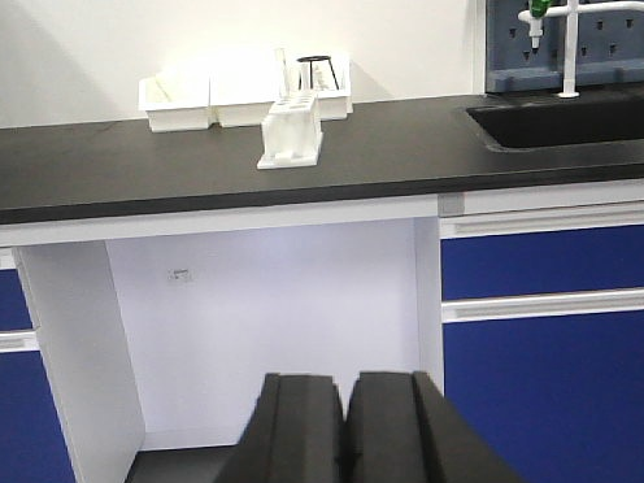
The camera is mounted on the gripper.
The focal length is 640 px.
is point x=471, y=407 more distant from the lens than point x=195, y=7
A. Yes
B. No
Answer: B.
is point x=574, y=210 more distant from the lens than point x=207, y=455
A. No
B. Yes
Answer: A.
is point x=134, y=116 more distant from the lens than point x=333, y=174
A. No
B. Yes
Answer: B.
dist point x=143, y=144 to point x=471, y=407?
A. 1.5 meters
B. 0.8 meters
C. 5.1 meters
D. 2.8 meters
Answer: B.
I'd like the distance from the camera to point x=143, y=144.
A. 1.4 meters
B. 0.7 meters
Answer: A.
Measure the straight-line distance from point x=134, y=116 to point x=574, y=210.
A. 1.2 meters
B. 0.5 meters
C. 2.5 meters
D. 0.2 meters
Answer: A.
